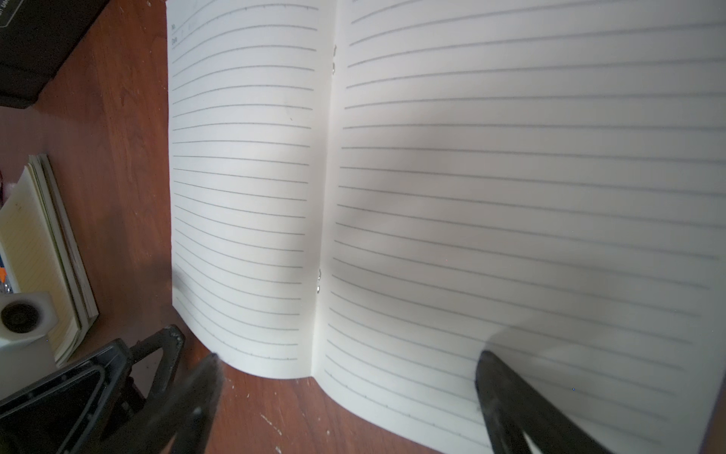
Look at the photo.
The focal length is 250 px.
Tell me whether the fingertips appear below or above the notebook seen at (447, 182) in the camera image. below
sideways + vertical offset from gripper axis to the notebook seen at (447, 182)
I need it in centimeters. 3.8 centimeters to the right, then 5.6 centimeters up
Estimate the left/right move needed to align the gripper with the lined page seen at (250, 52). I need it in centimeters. 5.2 centimeters to the left
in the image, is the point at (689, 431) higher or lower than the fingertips lower
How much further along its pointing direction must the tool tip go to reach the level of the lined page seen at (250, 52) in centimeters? 8.9 centimeters
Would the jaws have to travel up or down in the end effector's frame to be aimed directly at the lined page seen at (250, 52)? up
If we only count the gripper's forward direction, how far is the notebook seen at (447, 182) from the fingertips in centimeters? 3.5 centimeters
